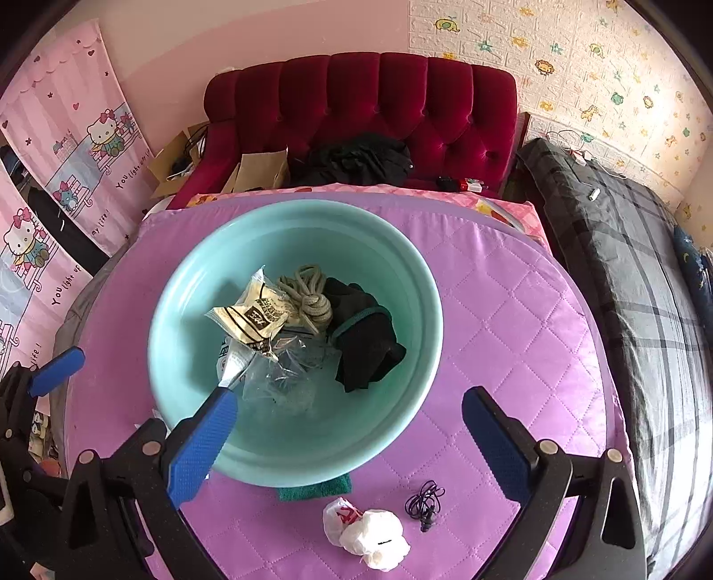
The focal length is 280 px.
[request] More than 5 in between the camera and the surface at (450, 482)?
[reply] yes
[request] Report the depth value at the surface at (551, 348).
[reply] 0.262 m
